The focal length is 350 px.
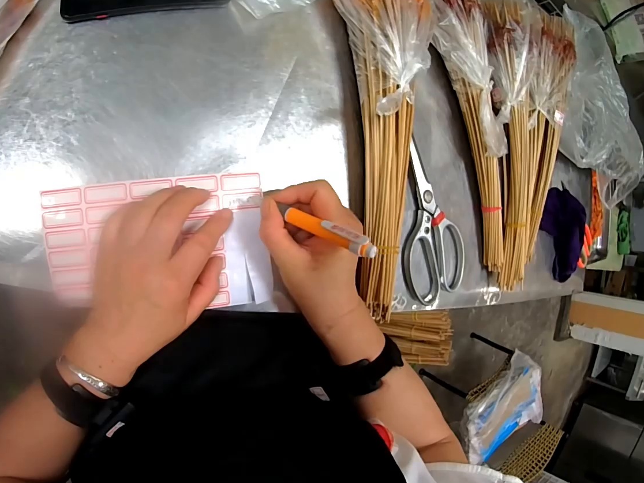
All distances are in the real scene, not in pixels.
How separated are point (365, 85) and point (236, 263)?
210 millimetres

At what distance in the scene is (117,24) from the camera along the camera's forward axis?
0.235 m

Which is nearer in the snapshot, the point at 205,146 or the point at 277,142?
the point at 205,146

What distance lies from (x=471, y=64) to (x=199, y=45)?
311mm

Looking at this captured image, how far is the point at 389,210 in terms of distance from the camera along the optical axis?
333 millimetres

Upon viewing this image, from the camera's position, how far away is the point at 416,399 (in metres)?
0.310

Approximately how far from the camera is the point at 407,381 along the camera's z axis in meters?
0.313

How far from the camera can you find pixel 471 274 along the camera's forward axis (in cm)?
45.1

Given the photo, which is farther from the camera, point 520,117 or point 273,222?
point 520,117

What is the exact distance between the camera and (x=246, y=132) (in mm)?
301

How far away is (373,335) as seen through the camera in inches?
12.05

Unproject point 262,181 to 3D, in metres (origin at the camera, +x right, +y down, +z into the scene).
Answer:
(-0.053, -0.054, 0.312)

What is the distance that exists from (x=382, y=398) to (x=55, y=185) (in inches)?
13.38

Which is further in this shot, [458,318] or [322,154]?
[458,318]

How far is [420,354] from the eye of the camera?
893mm

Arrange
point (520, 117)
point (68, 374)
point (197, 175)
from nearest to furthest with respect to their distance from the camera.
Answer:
point (68, 374) → point (197, 175) → point (520, 117)

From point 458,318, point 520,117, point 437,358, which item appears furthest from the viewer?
point 458,318

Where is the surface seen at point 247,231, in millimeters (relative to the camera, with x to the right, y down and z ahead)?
(-65, -8, 307)

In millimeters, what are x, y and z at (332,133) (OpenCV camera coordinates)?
(12, -107, 340)

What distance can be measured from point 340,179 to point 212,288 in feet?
0.546

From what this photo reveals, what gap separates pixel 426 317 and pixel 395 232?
615mm

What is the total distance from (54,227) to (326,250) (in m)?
0.223

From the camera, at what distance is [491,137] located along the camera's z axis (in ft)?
1.262
